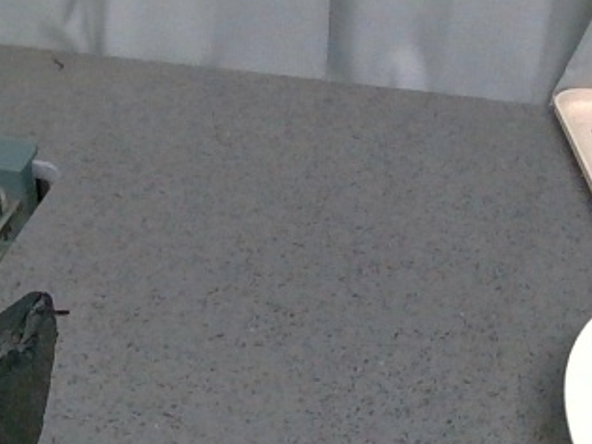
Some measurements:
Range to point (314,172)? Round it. About 56 centimetres.
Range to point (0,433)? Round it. About 8 centimetres.
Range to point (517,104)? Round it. About 67 centimetres.
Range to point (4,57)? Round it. About 69 centimetres.
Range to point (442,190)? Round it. About 55 centimetres.
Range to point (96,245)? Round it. About 47 centimetres.
